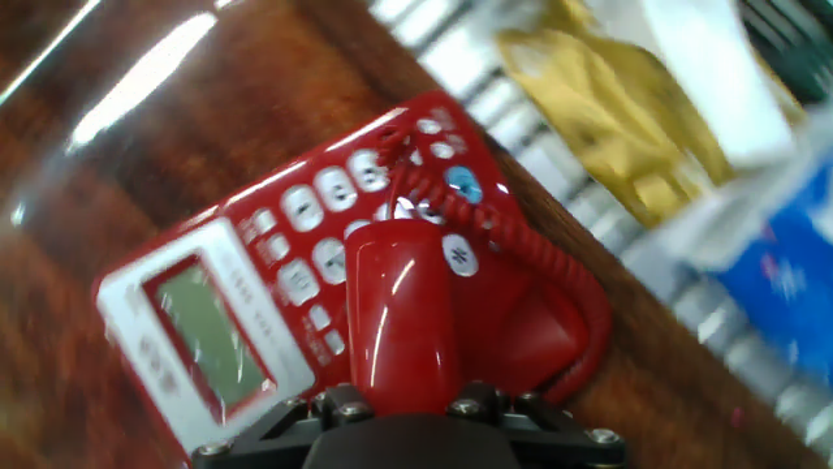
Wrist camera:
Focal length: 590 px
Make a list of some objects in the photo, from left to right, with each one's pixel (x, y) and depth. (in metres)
1. red desk telephone: [432, 160], 0.301 m
2. white wire rack: [452, 39], 0.330 m
3. yellow plastic package: [617, 108], 0.287 m
4. blue plastic package: [782, 278], 0.279 m

